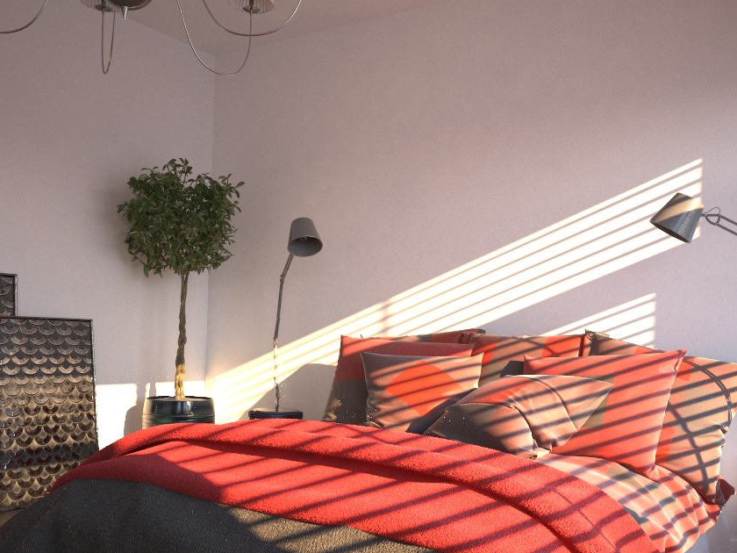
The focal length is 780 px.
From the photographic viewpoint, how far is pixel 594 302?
156 inches

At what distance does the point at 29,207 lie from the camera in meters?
4.44

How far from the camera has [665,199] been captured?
3.82 meters

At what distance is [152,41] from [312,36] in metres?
1.04

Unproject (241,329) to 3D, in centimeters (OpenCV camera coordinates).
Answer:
(-87, 37, 533)

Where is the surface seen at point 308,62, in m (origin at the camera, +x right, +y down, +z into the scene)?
(-0.39, -1.38, 5.18)

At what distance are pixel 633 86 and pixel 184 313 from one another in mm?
2876

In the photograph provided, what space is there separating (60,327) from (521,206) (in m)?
2.64

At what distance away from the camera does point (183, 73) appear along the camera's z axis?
542 cm

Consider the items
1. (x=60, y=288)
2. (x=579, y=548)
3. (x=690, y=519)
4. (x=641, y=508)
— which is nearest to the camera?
(x=579, y=548)

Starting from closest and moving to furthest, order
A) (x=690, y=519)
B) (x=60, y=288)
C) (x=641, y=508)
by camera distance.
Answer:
(x=641, y=508) → (x=690, y=519) → (x=60, y=288)

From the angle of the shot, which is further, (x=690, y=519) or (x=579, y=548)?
(x=690, y=519)

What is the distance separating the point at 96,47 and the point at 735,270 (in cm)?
382

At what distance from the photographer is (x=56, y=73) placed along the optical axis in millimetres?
4620

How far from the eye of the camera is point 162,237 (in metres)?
4.59

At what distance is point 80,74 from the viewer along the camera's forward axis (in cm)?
475

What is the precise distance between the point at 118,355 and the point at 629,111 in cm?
331

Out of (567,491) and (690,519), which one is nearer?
(567,491)

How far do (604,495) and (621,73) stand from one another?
248 centimetres

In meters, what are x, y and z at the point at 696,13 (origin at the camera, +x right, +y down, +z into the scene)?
(1.58, -1.26, 3.82)

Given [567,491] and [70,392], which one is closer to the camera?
[567,491]

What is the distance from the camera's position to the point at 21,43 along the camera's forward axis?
4445 millimetres

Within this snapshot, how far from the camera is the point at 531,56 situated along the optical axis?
14.1ft
